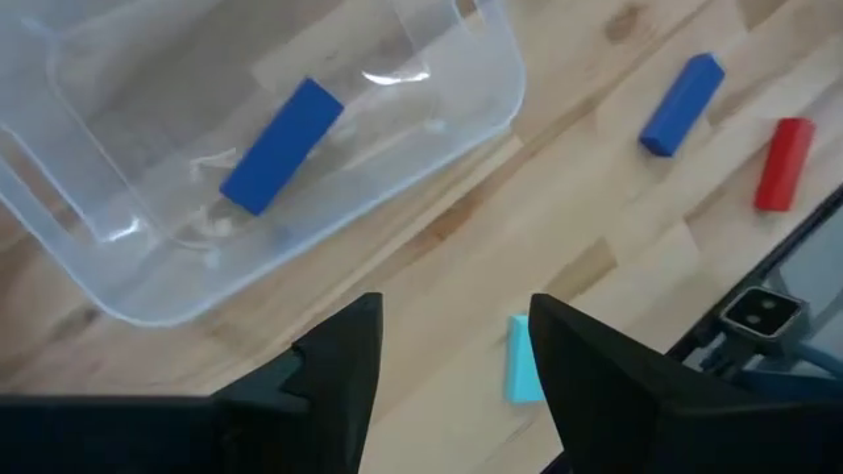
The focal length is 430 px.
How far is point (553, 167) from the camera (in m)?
0.300
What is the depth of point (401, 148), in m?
0.263
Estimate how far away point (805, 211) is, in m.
0.394
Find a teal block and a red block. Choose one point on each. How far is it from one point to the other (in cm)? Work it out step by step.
Teal block: at (524, 393), depth ≈ 32.3 cm
Red block: at (794, 131), depth ≈ 35.0 cm
Gap across the image ≈ 31.0 cm
Depth gap = 35.0 - 32.3 = 2.7 cm
Straight-line distance = sqrt(gap across the image^2 + depth gap^2) = sqrt(31.0^2 + 2.7^2) = 31.1 cm
